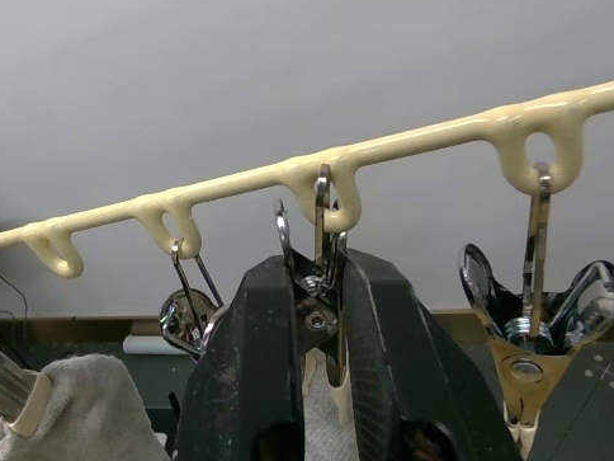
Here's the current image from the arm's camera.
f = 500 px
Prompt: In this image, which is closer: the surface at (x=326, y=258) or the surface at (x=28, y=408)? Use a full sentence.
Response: Between the surface at (x=28, y=408) and the surface at (x=326, y=258), the nearer to the camera turns out to be the surface at (x=326, y=258).

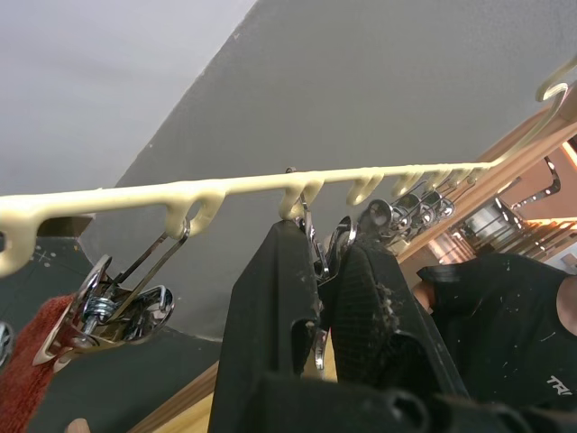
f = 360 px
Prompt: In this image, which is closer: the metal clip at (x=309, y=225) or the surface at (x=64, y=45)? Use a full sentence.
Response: Between the surface at (x=64, y=45) and the metal clip at (x=309, y=225), the nearer to the camera turns out to be the metal clip at (x=309, y=225).

